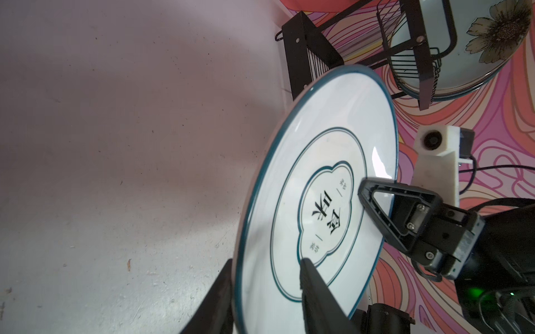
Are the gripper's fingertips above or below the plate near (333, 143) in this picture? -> Below.
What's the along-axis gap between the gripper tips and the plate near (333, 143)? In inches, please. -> 2.7 in.
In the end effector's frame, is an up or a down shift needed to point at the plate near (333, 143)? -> Up.
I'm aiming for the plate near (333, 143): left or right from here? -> Right.
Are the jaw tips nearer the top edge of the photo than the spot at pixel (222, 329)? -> Yes.
